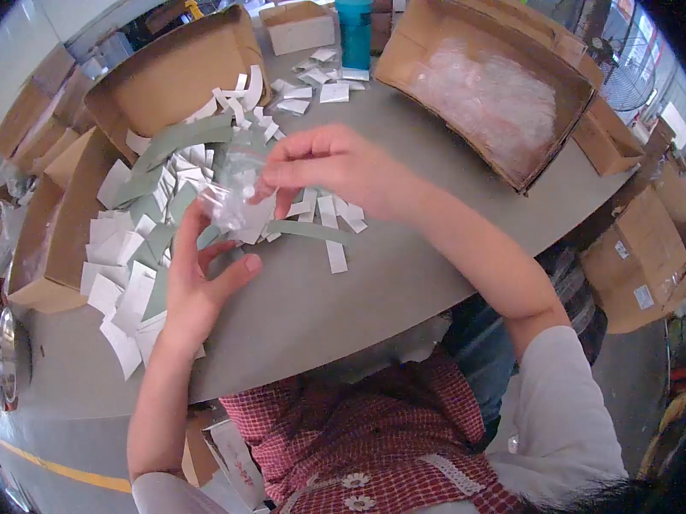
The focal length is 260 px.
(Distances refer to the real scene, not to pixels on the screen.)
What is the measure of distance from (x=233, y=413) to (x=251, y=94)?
59.5 centimetres

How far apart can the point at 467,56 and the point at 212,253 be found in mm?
508

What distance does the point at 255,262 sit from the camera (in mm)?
244

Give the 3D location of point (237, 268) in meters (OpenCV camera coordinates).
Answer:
(-0.100, 0.011, 0.238)

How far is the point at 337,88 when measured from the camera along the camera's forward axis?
0.41m

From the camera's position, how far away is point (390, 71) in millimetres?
364

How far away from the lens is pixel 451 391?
1.264ft

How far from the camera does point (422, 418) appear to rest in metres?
0.36

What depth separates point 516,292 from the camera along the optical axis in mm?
233

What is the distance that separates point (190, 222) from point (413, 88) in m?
0.42

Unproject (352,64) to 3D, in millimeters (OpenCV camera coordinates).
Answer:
(25, -397, 435)

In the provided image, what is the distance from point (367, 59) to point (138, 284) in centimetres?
58.0

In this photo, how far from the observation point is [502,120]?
31.4 centimetres

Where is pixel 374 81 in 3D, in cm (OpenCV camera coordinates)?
(6.6, -33.8, 42.4)

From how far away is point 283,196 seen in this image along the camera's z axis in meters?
0.24

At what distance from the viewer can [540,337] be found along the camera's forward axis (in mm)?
210
